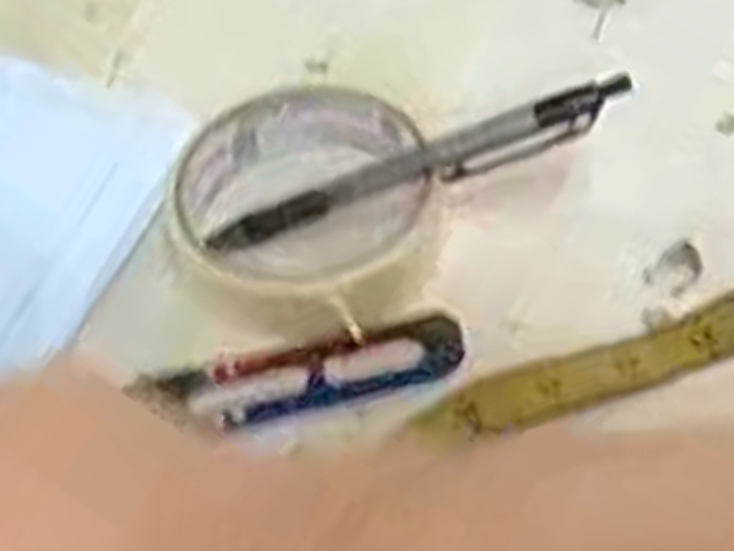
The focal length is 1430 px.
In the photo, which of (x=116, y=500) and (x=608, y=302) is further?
(x=608, y=302)

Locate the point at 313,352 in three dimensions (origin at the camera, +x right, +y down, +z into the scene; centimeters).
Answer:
(-1.6, 2.3, 42.2)

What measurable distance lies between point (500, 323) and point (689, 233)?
0.227 feet

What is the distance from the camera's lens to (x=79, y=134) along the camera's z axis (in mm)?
478

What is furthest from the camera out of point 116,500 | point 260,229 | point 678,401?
point 260,229

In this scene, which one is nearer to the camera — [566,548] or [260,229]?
[566,548]

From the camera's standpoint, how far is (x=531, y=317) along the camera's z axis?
427 millimetres

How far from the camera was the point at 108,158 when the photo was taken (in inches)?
18.37

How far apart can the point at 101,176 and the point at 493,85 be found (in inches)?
5.63

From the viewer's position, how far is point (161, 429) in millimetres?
292

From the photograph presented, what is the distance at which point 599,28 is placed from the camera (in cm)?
51.0

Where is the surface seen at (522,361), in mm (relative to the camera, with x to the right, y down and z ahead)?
(45, 25, 414)

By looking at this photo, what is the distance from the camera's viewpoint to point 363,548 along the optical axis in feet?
0.96

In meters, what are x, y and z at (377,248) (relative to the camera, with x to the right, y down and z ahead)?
(0.003, -0.008, 0.432)

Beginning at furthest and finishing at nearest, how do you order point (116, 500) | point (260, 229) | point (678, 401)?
point (260, 229) → point (678, 401) → point (116, 500)

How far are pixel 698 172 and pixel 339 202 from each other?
11.7 cm

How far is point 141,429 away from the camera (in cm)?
29.0

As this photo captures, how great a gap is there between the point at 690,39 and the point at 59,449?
0.977ft

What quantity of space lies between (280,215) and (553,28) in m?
0.14

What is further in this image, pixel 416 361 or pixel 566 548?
pixel 416 361

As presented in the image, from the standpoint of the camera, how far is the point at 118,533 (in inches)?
10.83

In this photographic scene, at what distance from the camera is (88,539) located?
0.897ft

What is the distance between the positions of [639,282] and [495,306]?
0.151ft
